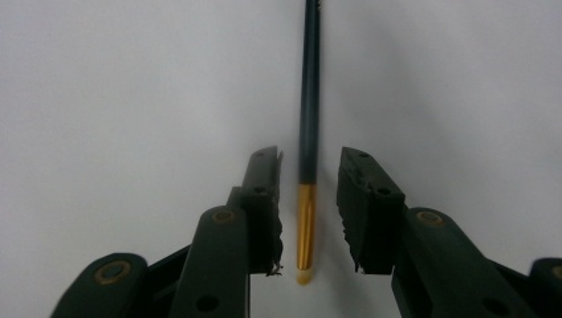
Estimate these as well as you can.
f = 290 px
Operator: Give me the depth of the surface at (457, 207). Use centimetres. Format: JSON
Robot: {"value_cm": 12.4}
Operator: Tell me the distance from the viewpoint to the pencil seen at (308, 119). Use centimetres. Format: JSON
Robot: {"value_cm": 12.1}
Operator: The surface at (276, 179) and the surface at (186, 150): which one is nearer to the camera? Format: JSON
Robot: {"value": "surface at (276, 179)"}
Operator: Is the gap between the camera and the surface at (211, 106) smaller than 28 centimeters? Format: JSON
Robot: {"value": true}
